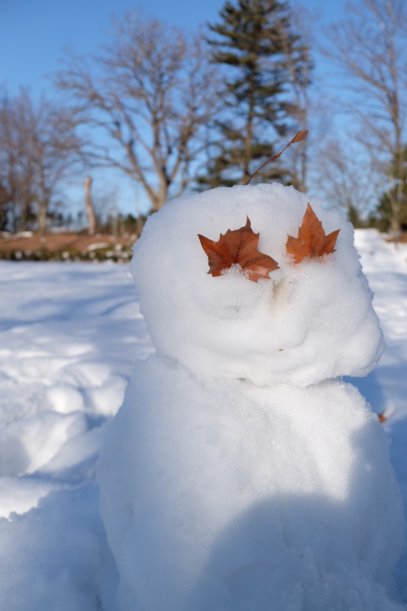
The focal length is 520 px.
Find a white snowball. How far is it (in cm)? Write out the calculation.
Pixel: (250, 312)
Edges: (136, 246), (382, 343)
Apparent span = √((382 - 136)² + (343 - 246)²) = 264 px
Actual span ≈ 29.0 cm
Distance from the camera = focal length × actual span / apparent span = 520 × 29.0 / 264 = 57.1 cm
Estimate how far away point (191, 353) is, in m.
0.59
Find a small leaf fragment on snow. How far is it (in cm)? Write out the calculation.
Pixel: (238, 253)
Edges: (199, 240), (278, 265)
Apparent span = √((278 - 199)² + (265 - 240)²) = 83 px
Actual span ≈ 8.5 cm
Distance from the camera = focal length × actual span / apparent span = 520 × 8.5 / 83 = 53.3 cm
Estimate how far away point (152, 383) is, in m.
0.62
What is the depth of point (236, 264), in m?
0.55
